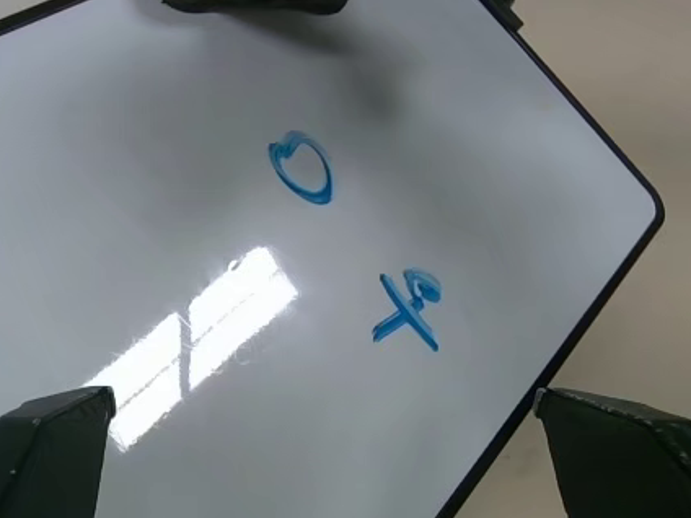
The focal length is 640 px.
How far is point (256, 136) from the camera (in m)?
0.195
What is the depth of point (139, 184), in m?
0.171
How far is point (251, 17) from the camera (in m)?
0.209
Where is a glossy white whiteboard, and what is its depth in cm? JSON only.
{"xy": [49, 212], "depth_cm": 15.8}
